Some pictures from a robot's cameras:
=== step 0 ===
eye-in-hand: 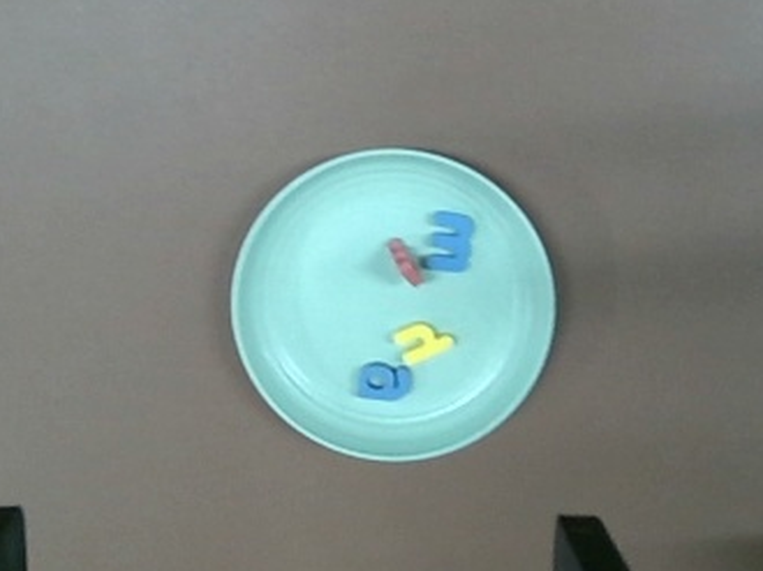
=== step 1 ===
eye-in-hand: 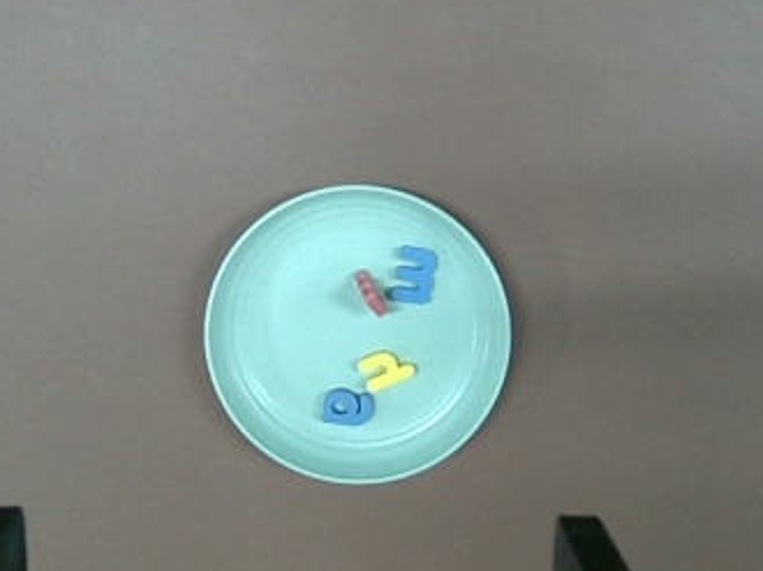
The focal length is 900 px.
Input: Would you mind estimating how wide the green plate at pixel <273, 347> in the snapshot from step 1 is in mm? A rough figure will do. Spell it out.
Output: two hundred two millimetres
